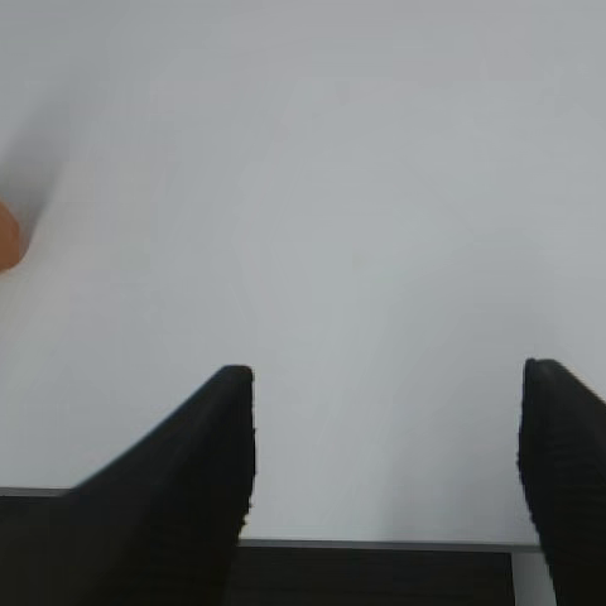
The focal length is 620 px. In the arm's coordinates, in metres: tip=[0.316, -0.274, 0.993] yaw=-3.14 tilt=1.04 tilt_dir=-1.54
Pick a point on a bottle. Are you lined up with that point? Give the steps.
Bottle: pixel (0, 235)
Where the gripper would land if lowered straight down: (404, 595)
Offset right in the picture ≈ -0.263 m
Offset up in the picture ≈ 0.218 m
Picture right, in the arm's axes = (cos(yaw), sin(yaw)) = (cos(-3.14), sin(-3.14)) = (-1.000, -0.002)
Picture up, in the arm's axes = (-sin(yaw), cos(yaw)) = (0.002, -1.000)
Move = offset right * picture right + offset up * picture up = -0.263 * (-1.000, -0.002) + 0.218 * (0.002, -1.000) = (0.263, -0.217) m
Target = tip + move = (0.316, -0.274) + (0.263, -0.217) = (0.579, -0.491) m
Length of the move = sqrt(0.263^2 + (-0.217)^2) = 0.341 m
Lined up (within 0.02 m)? 0.341 >= 0.02, so no
